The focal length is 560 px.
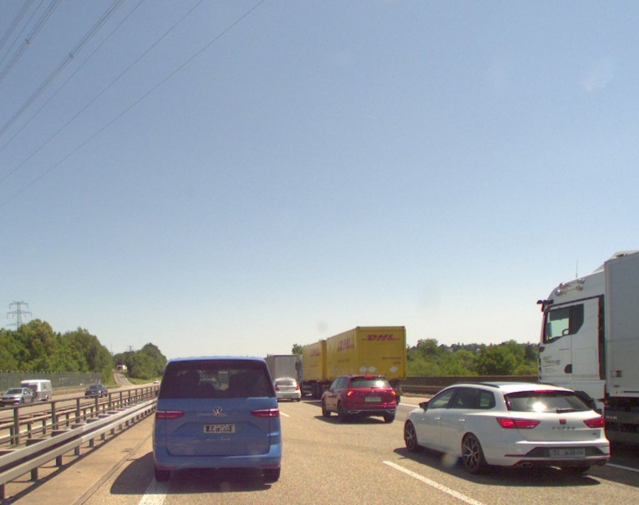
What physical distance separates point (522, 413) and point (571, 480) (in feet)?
3.92

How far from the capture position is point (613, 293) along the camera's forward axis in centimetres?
1159

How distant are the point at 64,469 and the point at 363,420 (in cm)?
1322

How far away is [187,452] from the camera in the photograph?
7.21m

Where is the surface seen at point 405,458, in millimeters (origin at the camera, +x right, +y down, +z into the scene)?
(1565, 3746, 10323)

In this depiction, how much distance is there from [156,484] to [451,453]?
5.21 m

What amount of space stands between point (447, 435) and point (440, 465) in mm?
542

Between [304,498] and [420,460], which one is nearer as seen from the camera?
[304,498]

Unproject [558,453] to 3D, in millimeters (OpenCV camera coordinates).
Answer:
(3240, 2772, 8148)

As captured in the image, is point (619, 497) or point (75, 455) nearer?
point (619, 497)

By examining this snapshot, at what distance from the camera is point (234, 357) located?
25.4 feet

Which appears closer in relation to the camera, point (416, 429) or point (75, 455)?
point (75, 455)

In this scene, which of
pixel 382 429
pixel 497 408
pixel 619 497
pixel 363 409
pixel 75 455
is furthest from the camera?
pixel 363 409

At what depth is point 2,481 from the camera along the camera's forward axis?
497cm

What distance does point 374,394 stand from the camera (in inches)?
728

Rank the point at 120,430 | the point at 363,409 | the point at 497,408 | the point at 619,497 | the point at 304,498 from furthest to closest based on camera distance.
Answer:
1. the point at 363,409
2. the point at 120,430
3. the point at 497,408
4. the point at 619,497
5. the point at 304,498

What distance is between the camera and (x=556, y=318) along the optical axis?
43.9ft

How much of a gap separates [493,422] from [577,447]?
3.56 ft

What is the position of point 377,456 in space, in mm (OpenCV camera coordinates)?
(1088, 3821, 10583)

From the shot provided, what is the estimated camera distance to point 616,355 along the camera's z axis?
37.1 ft

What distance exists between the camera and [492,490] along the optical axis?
750 centimetres

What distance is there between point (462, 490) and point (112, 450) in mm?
6819

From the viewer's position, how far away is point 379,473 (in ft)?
28.4
